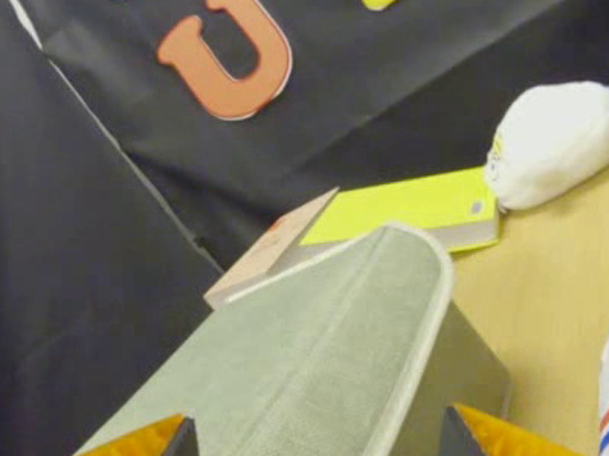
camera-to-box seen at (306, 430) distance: 16.5 cm
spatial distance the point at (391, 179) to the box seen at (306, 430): 82.2 cm
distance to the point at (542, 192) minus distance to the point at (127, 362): -51.2 cm
